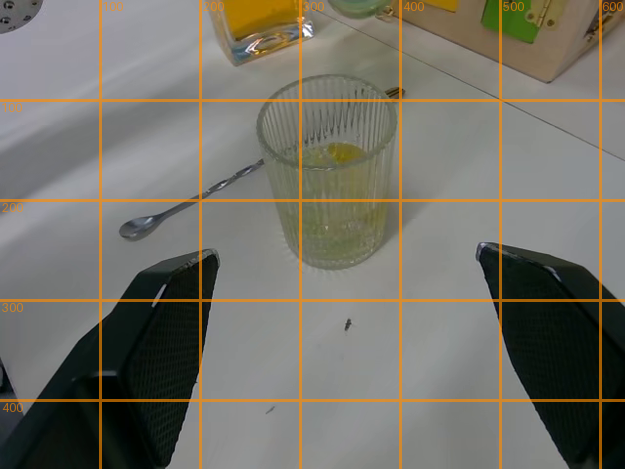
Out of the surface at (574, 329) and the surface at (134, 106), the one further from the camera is the surface at (134, 106).
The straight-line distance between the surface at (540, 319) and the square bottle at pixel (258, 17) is 0.37 m.
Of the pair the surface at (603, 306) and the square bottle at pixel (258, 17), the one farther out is the square bottle at pixel (258, 17).
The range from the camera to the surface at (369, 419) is 0.19 m.
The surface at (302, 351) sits 0.22 m from the camera.
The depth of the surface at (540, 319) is 0.08 m.
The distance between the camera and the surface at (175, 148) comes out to 0.32 m.
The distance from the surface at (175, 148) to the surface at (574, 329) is 0.31 m.
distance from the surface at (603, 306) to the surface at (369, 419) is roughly 0.15 m
